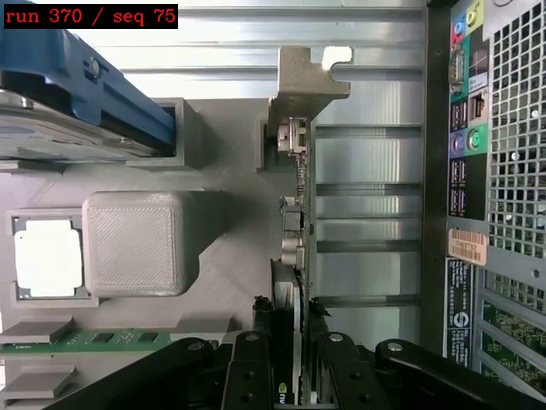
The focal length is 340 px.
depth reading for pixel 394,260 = 237 mm
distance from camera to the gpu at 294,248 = 145 mm
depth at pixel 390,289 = 238 mm
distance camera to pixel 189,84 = 230 mm
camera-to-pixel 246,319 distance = 233 mm
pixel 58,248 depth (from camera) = 212 mm
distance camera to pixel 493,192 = 175 mm
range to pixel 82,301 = 218 mm
